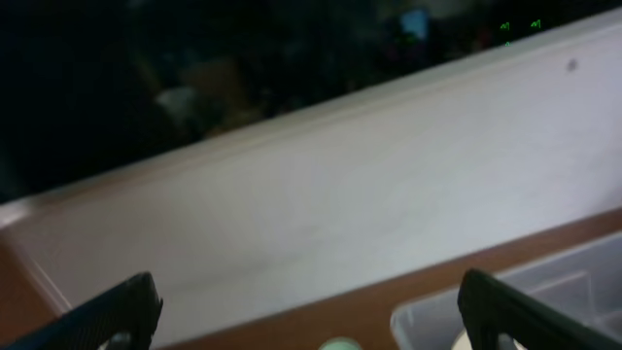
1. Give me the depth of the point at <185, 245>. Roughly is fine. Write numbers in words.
Six hundred seventeen millimetres
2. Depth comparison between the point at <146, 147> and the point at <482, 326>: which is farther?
The point at <146, 147>
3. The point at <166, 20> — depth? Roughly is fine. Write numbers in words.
Five hundred ten millimetres
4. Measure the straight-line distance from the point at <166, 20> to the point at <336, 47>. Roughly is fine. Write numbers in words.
Two hundred eighty-two millimetres
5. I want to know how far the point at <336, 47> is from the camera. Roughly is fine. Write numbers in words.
Five hundred thirty-five millimetres
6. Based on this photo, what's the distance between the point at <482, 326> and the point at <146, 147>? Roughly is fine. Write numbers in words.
Six hundred four millimetres
